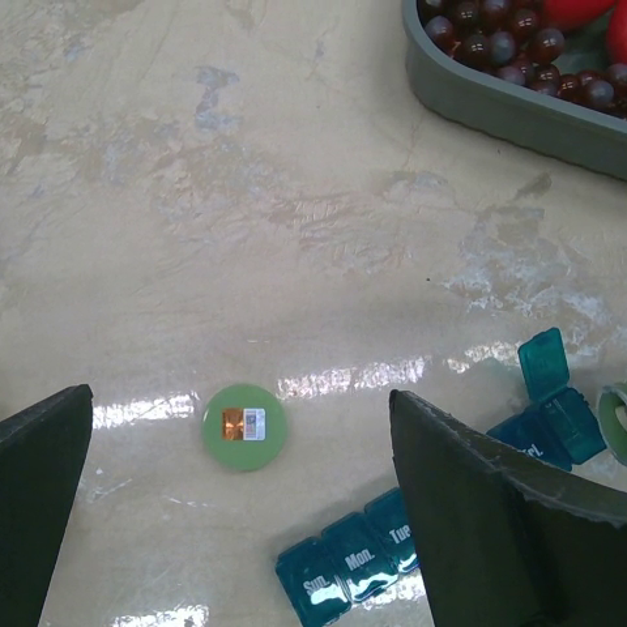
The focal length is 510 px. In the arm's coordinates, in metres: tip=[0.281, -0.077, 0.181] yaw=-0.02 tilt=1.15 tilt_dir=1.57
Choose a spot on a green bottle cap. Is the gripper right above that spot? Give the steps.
Green bottle cap: at (246, 423)
Spot straight below the gripper: (256, 440)
Gap right in the picture ~ -0.006 m
Gap up in the picture ~ 0.009 m
Picture right, in the arm's axes = (cos(yaw), sin(yaw)) = (cos(-0.02), sin(-0.02)) = (1.000, -0.020)
Picture up, in the arm's axes = (-sin(yaw), cos(yaw)) = (0.020, 1.000)
Move = gap right * picture right + gap up * picture up = -0.006 * (1.000, -0.020) + 0.009 * (0.020, 1.000) = (-0.006, 0.009) m
New position = tip + move = (0.281, -0.077) + (-0.006, 0.009) = (0.275, -0.068) m
Length of the move = sqrt((-0.006)**2 + 0.009**2) = 0.011 m
Lined up (within 0.02 m)? 0.011 < 0.02, so yes
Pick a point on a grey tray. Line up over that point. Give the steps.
Grey tray: at (614, 146)
Spot straight below the gripper: (256, 440)
Gap right in the picture ~ 0.222 m
Gap up in the picture ~ 0.175 m
Picture right, in the arm's axes = (cos(yaw), sin(yaw)) = (cos(-0.02), sin(-0.02)) = (1.000, -0.020)
Picture up, in the arm's axes = (-sin(yaw), cos(yaw)) = (0.020, 1.000)
Move = gap right * picture right + gap up * picture up = 0.222 * (1.000, -0.020) + 0.175 * (0.020, 1.000) = (0.226, 0.171) m
New position = tip + move = (0.281, -0.077) + (0.226, 0.171) = (0.507, 0.094) m
Length of the move = sqrt(0.226**2 + 0.171**2) = 0.283 m
Lined up already (within 0.02 m)? 0.283 >= 0.02, so no
